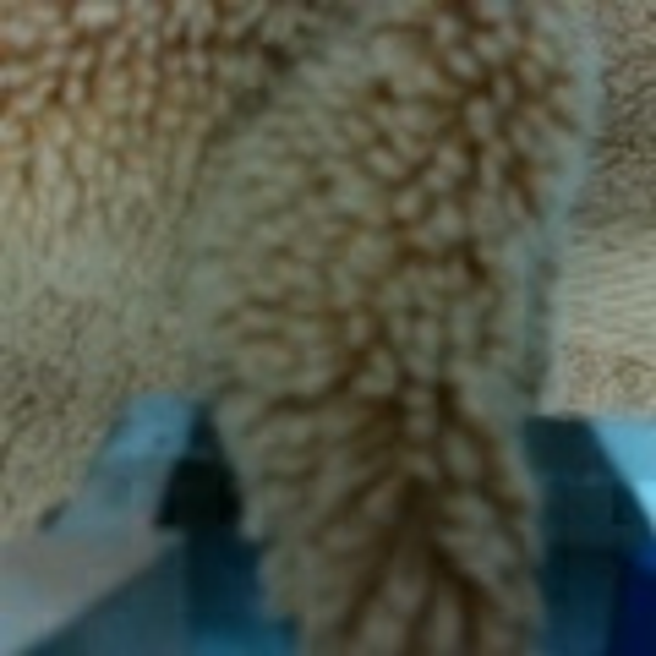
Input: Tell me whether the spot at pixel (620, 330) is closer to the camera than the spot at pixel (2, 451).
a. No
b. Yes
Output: a.
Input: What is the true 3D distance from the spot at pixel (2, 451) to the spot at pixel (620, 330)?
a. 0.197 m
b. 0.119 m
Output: b.
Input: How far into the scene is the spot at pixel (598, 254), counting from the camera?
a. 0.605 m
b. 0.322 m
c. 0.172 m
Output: c.
